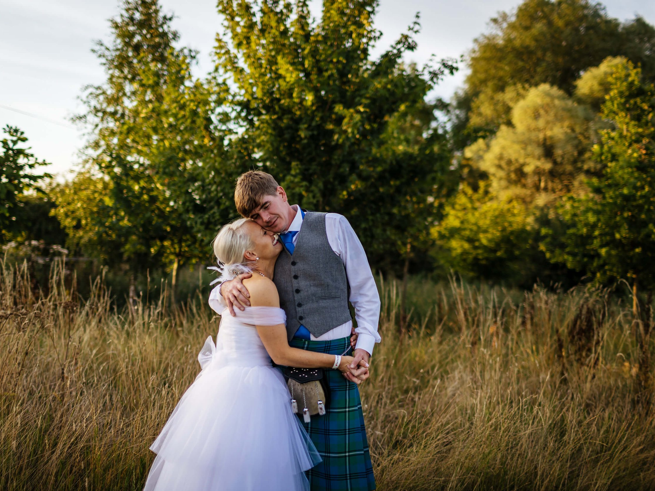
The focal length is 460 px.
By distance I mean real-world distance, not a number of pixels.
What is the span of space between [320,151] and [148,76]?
107 inches

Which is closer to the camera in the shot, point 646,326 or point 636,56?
point 646,326

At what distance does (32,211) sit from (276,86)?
15.2 metres

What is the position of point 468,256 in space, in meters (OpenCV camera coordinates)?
(3.63, 0.28, 11.93)

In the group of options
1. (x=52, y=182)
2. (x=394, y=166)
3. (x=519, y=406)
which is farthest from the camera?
(x=52, y=182)

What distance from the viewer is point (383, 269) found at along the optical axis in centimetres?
1546

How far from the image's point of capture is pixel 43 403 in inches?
109

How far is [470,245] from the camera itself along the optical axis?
39.0 ft

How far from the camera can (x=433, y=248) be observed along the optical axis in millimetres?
15036

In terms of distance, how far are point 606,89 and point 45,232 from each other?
68.1 ft

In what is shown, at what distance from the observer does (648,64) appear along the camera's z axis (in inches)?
686

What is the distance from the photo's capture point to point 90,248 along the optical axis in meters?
7.81

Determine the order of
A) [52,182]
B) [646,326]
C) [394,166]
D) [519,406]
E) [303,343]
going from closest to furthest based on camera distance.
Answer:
[303,343], [519,406], [646,326], [394,166], [52,182]

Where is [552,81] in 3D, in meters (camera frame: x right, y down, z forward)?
(8.98, -6.54, 18.56)

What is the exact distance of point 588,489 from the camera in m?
2.79

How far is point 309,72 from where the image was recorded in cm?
501

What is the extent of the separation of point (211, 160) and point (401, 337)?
2.79 m

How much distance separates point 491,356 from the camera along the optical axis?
4159mm

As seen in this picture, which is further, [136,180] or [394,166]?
[136,180]

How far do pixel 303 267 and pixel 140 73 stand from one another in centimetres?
547

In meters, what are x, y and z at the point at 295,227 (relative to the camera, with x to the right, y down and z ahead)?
(-0.14, -0.08, 2.00)

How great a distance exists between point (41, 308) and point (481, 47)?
21.1 metres

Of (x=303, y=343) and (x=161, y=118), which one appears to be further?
(x=161, y=118)
